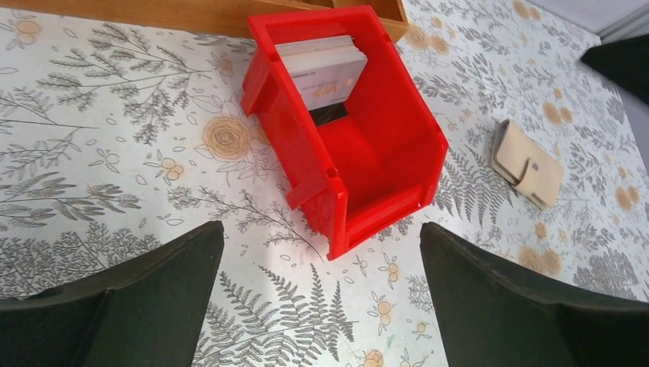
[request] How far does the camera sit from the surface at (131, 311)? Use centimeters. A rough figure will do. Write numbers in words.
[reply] Eight centimetres.
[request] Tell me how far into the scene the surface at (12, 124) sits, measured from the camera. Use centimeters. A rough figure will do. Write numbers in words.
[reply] Twenty-three centimetres.
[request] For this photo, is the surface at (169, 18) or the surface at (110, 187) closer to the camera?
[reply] The surface at (110, 187).
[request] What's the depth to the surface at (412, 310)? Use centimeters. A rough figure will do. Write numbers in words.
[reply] Thirty-one centimetres.
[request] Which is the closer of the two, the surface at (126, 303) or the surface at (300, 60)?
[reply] The surface at (126, 303).
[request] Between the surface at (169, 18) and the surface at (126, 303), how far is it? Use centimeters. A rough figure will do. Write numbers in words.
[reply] Twenty-eight centimetres.
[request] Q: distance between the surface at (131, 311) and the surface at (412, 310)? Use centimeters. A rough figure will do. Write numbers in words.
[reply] Twenty-eight centimetres.
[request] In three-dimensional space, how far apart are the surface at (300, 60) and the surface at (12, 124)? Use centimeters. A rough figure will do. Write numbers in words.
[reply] Twenty centimetres.
